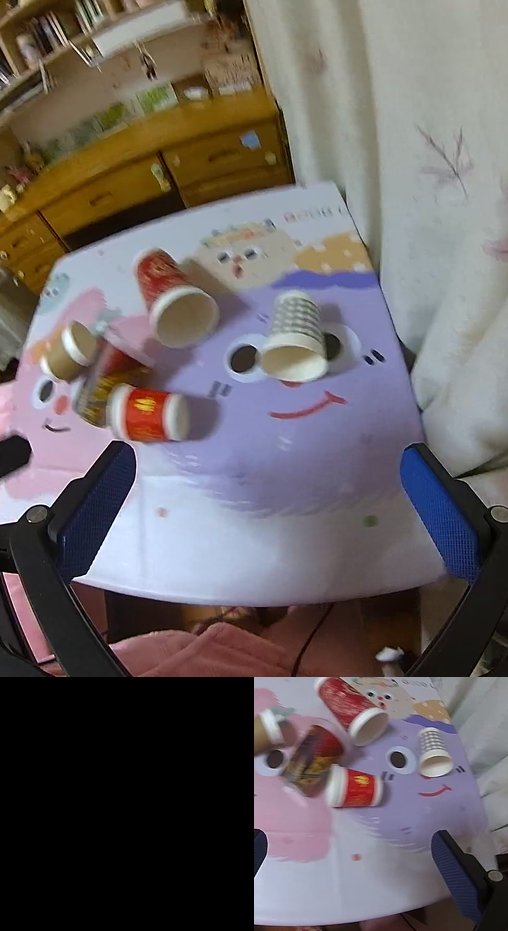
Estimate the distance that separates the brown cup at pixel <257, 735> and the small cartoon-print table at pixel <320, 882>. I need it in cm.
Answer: Around 27.9 cm
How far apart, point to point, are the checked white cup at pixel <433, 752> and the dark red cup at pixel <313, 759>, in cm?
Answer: Around 24.6 cm
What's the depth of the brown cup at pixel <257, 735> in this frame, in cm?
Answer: Around 32.0 cm
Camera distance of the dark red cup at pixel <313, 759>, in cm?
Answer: Around 32.3 cm
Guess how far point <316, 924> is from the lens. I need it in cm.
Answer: Around 31.0 cm
